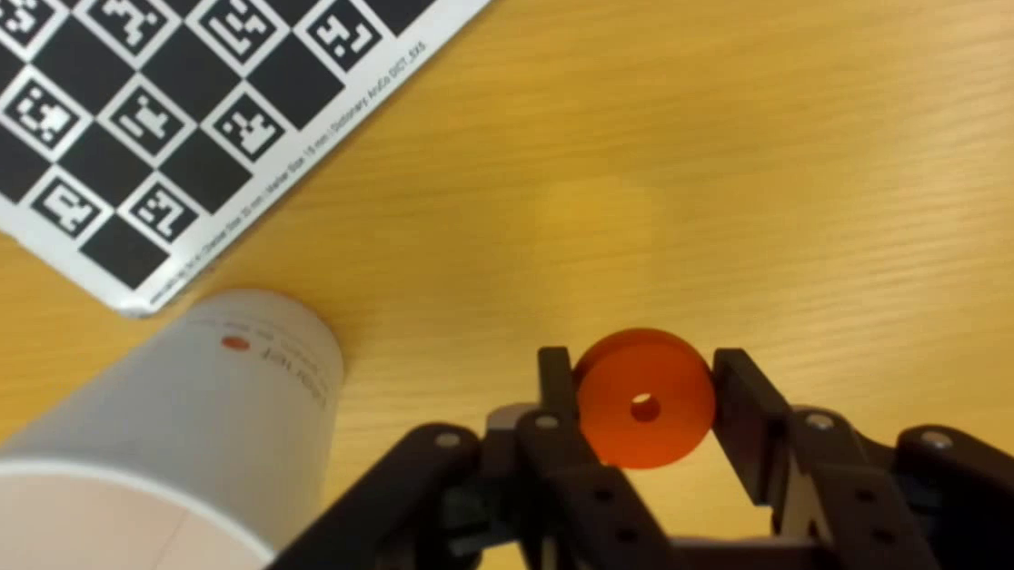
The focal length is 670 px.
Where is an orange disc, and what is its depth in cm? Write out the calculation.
Pixel: (639, 375)
Edges: (637, 327), (655, 468)
Size in pixels = √((655 - 637)² + (468 - 327)²) = 142 px
Physical size ≈ 3.6 cm
Distance from the camera = focal length · physical size / size in pixels = 670 · 3.6 / 142 = 17.0 cm
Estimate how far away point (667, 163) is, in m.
0.21
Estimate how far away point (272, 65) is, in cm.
18.7
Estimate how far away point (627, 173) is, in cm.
21.4
